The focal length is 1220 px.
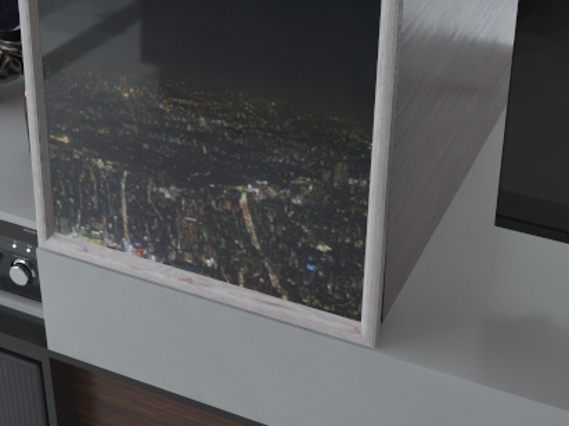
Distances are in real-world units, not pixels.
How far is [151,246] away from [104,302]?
13cm

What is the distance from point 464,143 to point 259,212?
1.37ft

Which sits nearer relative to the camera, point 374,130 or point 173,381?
point 374,130

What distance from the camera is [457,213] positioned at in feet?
5.94

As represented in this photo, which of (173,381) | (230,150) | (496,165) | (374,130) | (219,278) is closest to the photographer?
(374,130)

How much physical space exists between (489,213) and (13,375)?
2.52 feet

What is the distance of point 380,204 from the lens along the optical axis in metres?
1.45

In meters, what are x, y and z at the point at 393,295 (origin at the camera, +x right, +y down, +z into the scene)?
(0.14, 0.11, 1.64)

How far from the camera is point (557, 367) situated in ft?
5.09

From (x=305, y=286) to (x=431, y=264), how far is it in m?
0.22

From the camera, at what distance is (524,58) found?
4.91 ft

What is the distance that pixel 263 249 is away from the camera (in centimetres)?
157

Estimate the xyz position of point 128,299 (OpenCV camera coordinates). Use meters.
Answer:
(-0.22, 0.12, 1.70)

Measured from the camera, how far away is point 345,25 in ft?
4.49

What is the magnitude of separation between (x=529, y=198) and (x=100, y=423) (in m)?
0.79

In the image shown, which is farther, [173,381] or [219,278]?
[173,381]

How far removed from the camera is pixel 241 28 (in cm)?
142

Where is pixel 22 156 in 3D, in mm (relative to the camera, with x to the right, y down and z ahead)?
(-417, -88, 1926)

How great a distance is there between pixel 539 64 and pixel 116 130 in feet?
1.74

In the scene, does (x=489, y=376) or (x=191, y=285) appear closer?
(x=489, y=376)

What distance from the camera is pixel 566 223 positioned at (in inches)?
63.0

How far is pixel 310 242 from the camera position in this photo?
154cm

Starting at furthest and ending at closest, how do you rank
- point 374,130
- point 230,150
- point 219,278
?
point 219,278 > point 230,150 > point 374,130
